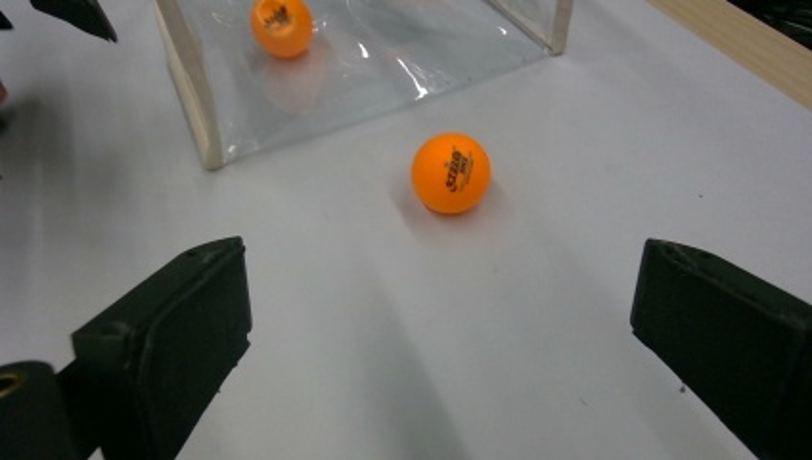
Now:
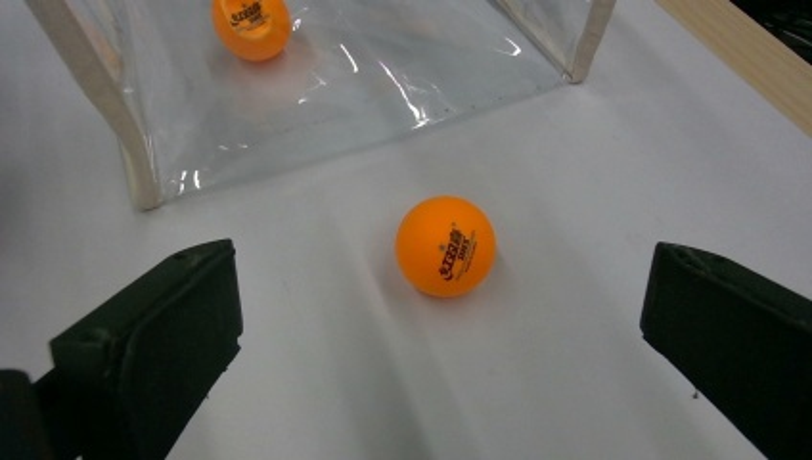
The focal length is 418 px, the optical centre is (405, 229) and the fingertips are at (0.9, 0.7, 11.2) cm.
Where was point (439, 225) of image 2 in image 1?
[443, 150]
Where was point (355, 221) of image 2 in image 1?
[377, 167]
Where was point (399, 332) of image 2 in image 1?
[417, 244]
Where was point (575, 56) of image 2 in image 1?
[552, 31]
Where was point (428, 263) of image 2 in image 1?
[436, 180]
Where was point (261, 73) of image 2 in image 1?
[291, 66]
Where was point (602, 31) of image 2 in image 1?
[570, 6]
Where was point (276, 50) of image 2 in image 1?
[302, 47]
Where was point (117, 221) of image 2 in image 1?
[192, 179]
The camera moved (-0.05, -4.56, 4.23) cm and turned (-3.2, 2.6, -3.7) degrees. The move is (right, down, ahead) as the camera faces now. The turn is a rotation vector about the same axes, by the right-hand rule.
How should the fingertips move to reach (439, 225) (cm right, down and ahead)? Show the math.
In image 1: (443, 150)
Lens distortion: small
Without the rotation = (443, 150) rotated by (3.2, -2.6, 3.7) degrees = (430, 128)
Disparity in y = 128 - 225 = -97 px
Pixels from centre = 128 - 229 = -101 px
Depth = (focal length · move down - pixels from centre · move ahead) / disparity = (418 · (-4.56) - (-101) · 4.23) / (-97) = (-1906.08 - (-427.23)) / (-97) = -1478.85 / (-97) = 15.2 cm
Right of the camera = (x - centre x) · depth / focal length = (439 - 405) · 15.2 / 418 = 1.2 cm
Down from the camera = (y - centre y) · depth / focal length = (225 - 229) · 15.2 / 418 = -0.1 cm
From the fingertips = (right, down, depth) - fingertips = (1.2, -0.1, 15.2) - (0.9, 0.7, 11.2) = (0.3, -0.8, 4.0) cm
Would closing now pinch that exact spot? no
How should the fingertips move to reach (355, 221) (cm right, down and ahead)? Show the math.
In image 1: (377, 167)
Lens distortion: small
Without the rotation = (377, 167) rotated by (3.2, -2.6, 3.7) degrees = (362, 140)
Disparity in y = 140 - 221 = -81 px
Pixels from centre = 140 - 229 = -89 px
Depth = (focal length · move down - pixels from centre · move ahead) / disparity = (418 · (-4.56) - (-89) · 4.23) / (-81) = (-1906.08 - (-376.47)) / (-81) = -1529.61 / (-81) = 18.9 cm
Right of the camera = (x - centre x) · depth / focal length = (355 - 405) · 18.9 / 418 = -2.3 cm
Down from the camera = (y - centre y) · depth / focal length = (221 - 229) · 18.9 / 418 = -0.4 cm
From the fingertips = (right, down, depth) - fingertips = (-2.3, -0.4, 18.9) - (0.9, 0.7, 11.2) = (-3.2, -1.1, 7.7) cm
Would closing now pinch that exact spot? no
